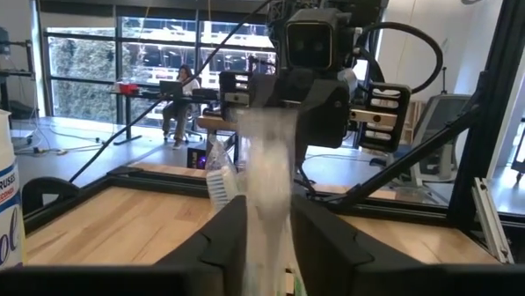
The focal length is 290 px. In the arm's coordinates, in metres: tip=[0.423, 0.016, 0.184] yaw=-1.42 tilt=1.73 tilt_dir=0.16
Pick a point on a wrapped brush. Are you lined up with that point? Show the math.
Wrapped brush: at (265, 171)
Spot straight below the gripper: (271, 205)
Gap right in the picture ≈ -0.004 m
Gap up in the picture ≈ 0.003 m
Picture right, in the arm's axes = (cos(yaw), sin(yaw)) = (cos(-1.42), sin(-1.42)) = (0.150, -0.989)
Picture up, in the arm's axes = (-sin(yaw), cos(yaw)) = (0.989, 0.150)
Move = gap right * picture right + gap up * picture up = -0.004 * (0.150, -0.989) + 0.003 * (0.989, 0.150) = (0.002, 0.004) m
Target = tip + move = (0.423, 0.016) + (0.002, 0.004) = (0.425, 0.020) m
Distance to move = sqrt(0.002^2 + 0.004^2) = 0.004 m
Lined up (within 0.02 m)? 0.004 < 0.02, so yes
